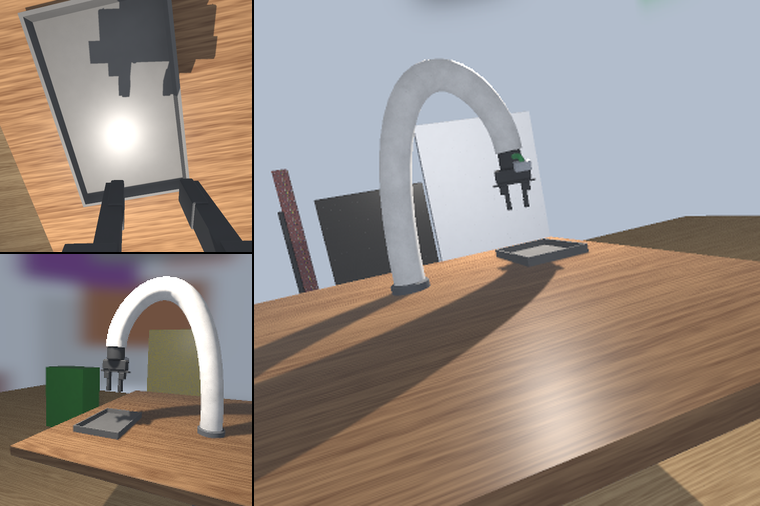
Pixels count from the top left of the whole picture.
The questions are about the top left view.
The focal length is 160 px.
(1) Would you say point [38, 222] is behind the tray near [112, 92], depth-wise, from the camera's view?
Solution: Yep.
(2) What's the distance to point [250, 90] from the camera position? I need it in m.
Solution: 0.224 m.
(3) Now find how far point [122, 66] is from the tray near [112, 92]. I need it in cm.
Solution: 3.6 cm.
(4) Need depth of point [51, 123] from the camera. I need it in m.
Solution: 0.238 m.
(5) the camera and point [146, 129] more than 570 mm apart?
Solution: Nope.
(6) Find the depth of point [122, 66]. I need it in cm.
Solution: 21.2 cm.
